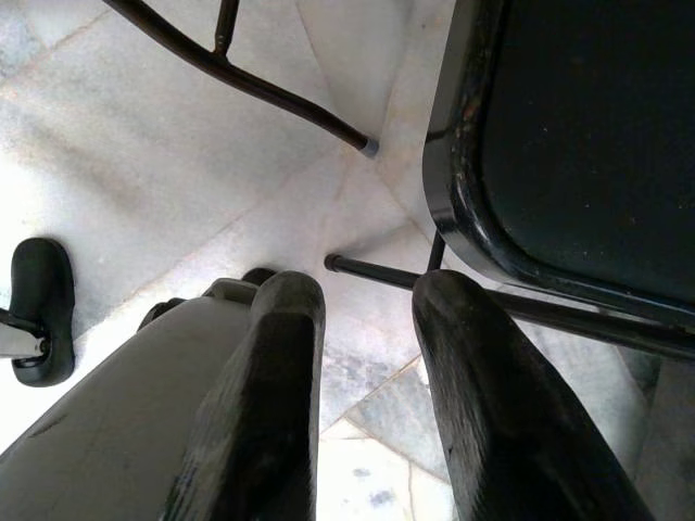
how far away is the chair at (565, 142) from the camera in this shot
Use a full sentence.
The depth of the chair at (565, 142) is 210 mm.
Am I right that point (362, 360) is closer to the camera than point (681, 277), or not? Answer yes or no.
no
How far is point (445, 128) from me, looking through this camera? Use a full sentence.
The z-distance from the camera to point (445, 128) is 222 mm.
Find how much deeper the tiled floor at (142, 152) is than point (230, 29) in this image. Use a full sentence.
Taking point (230, 29) as the reference, the tiled floor at (142, 152) is farther away by 125 mm.
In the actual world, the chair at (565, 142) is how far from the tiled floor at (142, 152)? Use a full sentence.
As the crow flies, the chair at (565, 142) to the tiled floor at (142, 152) is 538 mm.
